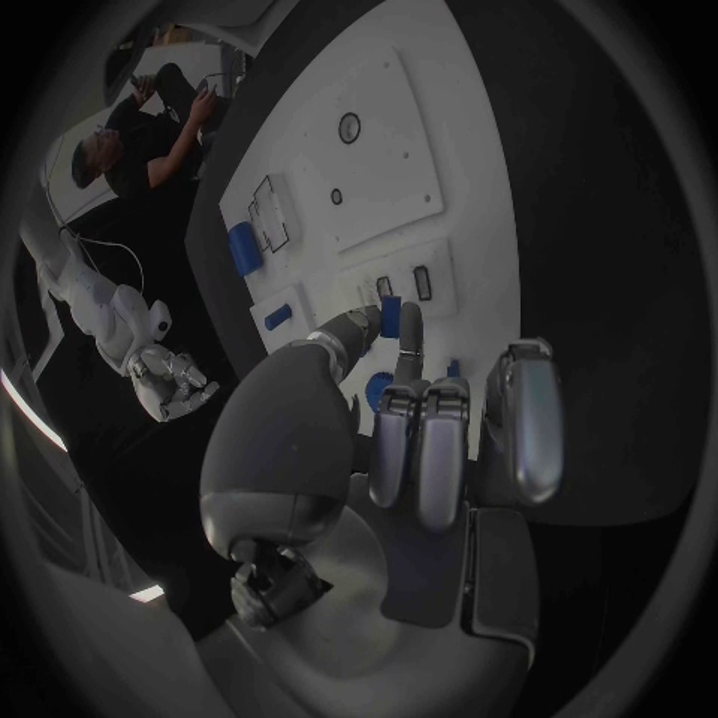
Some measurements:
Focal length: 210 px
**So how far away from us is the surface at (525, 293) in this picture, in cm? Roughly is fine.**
13 cm.

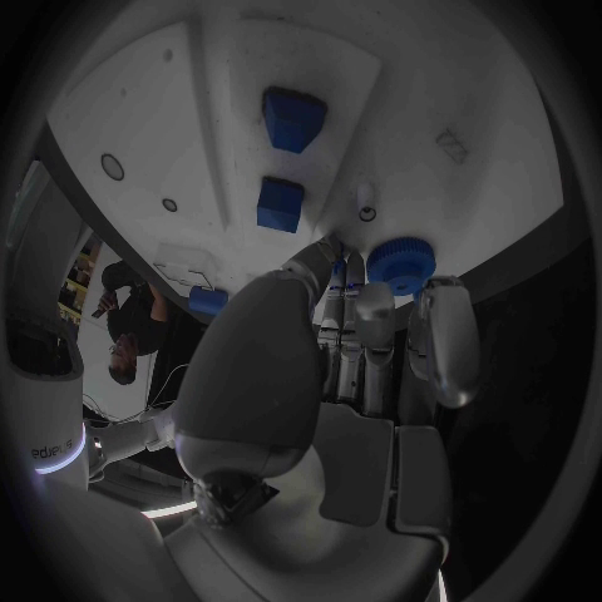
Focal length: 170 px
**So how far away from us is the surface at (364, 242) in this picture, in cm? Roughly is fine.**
13 cm.

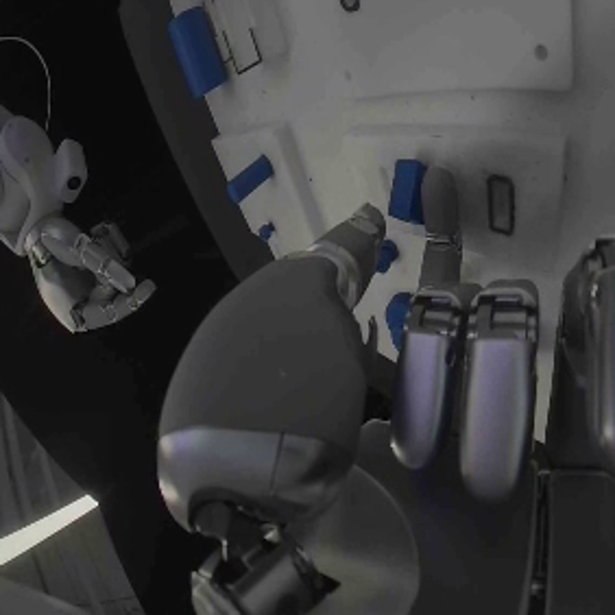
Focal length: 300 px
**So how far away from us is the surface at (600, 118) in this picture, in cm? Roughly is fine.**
6 cm.

